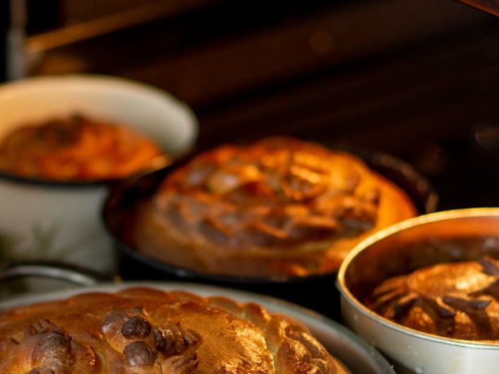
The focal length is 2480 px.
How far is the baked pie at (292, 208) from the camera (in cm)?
134.2
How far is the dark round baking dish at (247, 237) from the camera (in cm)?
132.4
